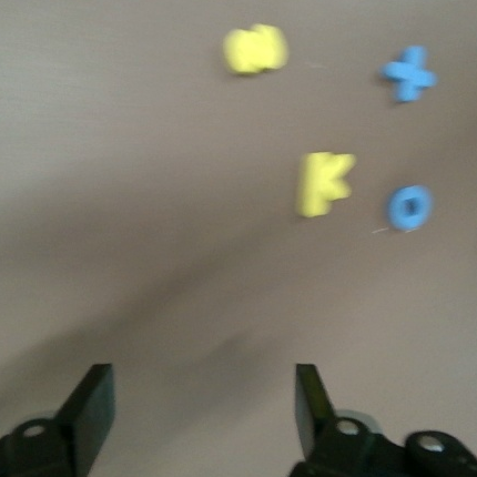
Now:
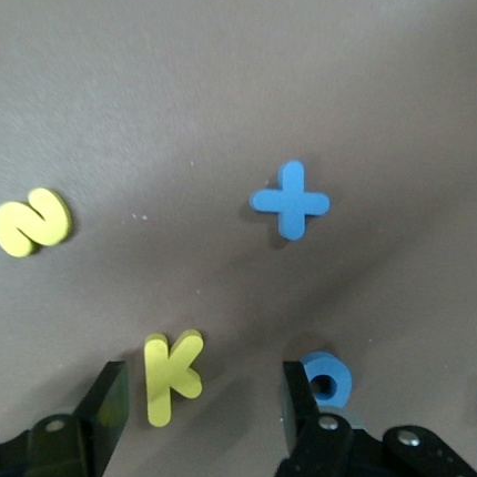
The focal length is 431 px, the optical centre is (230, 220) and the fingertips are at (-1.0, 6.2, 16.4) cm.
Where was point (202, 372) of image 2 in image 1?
[351, 182]
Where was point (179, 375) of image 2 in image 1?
[336, 181]
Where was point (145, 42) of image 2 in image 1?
out of view
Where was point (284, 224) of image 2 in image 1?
[407, 88]
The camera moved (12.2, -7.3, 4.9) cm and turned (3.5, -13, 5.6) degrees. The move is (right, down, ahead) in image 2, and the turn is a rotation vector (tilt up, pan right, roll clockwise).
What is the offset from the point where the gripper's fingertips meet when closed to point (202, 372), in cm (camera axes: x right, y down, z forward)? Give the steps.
Same point in image 1: (351, 182)
Lens distortion: small
Corrected for the turn = (351, 182) rotated by (-3.5, 13, -5.6) degrees = (461, 188)
Shift in x = 461 - 202 = 259 px
Pixels from centre = 461 - 230 = 231 px
Depth = (focal length * move right - pixels from centre * move ahead) / shift = (431 * 12.2 - 231 * 4.9) / 259 = (5258.2 - 1131.9) / 259 = 4126.3 / 259 = 15.9 cm
Right of the camera = (x - centre x) * depth / focal length = (202 - 230) * 15.9 / 431 = -1.0 cm
Down from the camera = (y - centre y) * depth / focal length = (372 - 220) * 15.9 / 431 = 5.6 cm
From the fingertips = (right, down, depth) - fingertips = (-1.0, 5.6, 15.9) - (-1.0, 6.2, 16.4) = (0.0, -0.6, -0.5) cm
Between the fingers? yes
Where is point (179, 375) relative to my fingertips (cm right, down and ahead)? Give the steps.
Same point in image 1: (336, 181)
Lens distortion: small
Corrected for the turn = (336, 181) rotated by (-3.5, 13, -5.6) degrees = (443, 189)
Shift in x = 443 - 179 = 264 px
Pixels from centre = 443 - 230 = 213 px
Depth = (focal length * move right - pixels from centre * move ahead) / shift = (431 * 12.2 - 213 * 4.9) / 264 = (5258.2 - 1043.7) / 264 = 4214.5 / 264 = 16.0 cm
Right of the camera = (x - centre x) * depth / focal length = (179 - 230) * 16.0 / 431 = -1.9 cm
Down from the camera = (y - centre y) * depth / focal length = (375 - 220) * 16.0 / 431 = 5.8 cm
From the fingertips = (right, down, depth) - fingertips = (-1.9, 5.8, 16.0) - (-1.0, 6.2, 16.4) = (-0.9, -0.4, -0.4) cm
Between the fingers? yes
